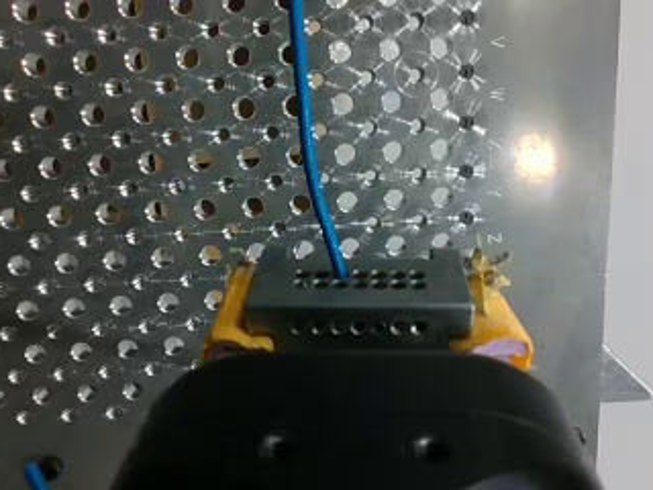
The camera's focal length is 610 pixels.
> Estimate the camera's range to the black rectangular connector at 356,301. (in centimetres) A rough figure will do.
Maybe 12 centimetres.
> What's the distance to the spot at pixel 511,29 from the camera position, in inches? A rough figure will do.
Roughly 10 inches from the viewpoint.
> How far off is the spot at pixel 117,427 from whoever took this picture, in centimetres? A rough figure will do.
About 29 centimetres.
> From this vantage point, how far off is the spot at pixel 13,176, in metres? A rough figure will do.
Approximately 0.27 metres.
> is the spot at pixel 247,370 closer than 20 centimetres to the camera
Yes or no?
yes
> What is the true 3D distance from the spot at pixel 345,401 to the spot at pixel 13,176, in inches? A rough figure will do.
9 inches or so.
